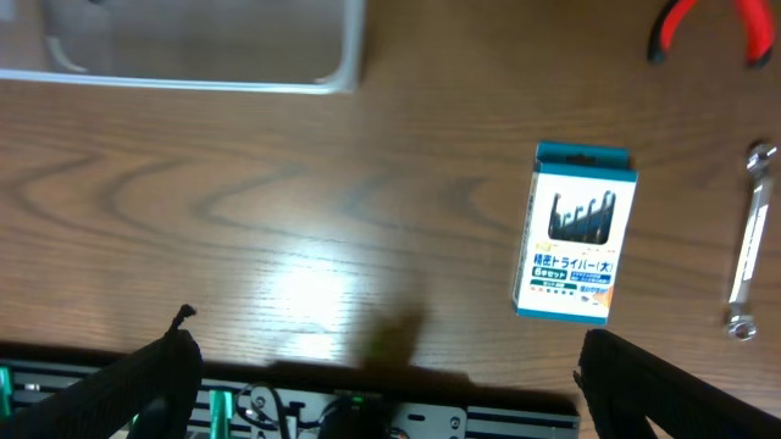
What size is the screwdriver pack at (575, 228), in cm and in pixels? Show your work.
True span: about 14.8 cm
Edges: (560, 320), (590, 147)
Span in pixels = sqrt((590 - 560)^2 + (320 - 147)^2) = 176 px
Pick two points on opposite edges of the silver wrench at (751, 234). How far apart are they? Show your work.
True span: about 16.5 cm
Edges: (739, 339), (762, 142)
Span in pixels = sqrt((762 - 739)^2 + (339 - 142)^2) = 198 px
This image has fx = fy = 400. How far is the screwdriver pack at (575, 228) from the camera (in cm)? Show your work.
Distance from the camera = focal length * true span / span in pixels = 400 * 14.8 / 176 = 33.6 cm
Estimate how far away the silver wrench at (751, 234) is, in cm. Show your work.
Distance from the camera = focal length * true span / span in pixels = 400 * 16.5 / 198 = 33.3 cm
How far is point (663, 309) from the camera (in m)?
0.348
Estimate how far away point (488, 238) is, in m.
0.352
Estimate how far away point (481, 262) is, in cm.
35.6
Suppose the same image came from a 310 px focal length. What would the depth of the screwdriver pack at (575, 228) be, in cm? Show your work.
Distance from the camera = focal length * true span / span in pixels = 310 * 14.8 / 176 = 26.1 cm
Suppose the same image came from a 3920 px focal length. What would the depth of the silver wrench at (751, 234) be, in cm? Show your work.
Distance from the camera = focal length * true span / span in pixels = 3920 * 16.5 / 198 = 326.7 cm
